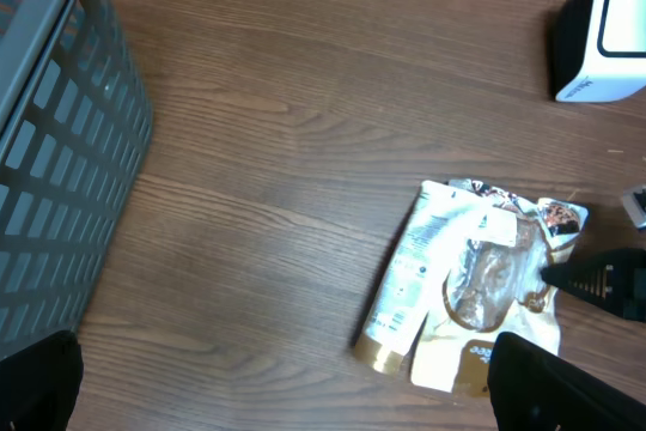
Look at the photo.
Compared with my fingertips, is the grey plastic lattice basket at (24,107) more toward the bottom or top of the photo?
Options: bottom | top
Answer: top
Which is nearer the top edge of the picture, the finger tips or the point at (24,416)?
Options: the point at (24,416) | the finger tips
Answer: the finger tips
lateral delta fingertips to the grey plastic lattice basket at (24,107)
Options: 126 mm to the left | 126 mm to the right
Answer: 126 mm to the left
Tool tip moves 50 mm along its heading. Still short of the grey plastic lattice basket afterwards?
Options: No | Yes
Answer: Yes
